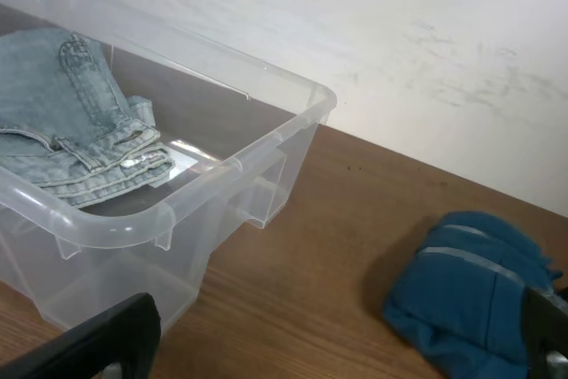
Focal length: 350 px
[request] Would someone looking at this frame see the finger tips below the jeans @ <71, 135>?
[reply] Yes.
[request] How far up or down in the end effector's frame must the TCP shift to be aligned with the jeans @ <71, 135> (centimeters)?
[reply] Move 2.4 centimeters down.
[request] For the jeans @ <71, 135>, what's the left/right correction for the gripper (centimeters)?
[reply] Approximately 24.6 centimeters to the left.
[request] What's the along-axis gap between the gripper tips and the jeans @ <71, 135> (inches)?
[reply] That'd be 9.8 inches.
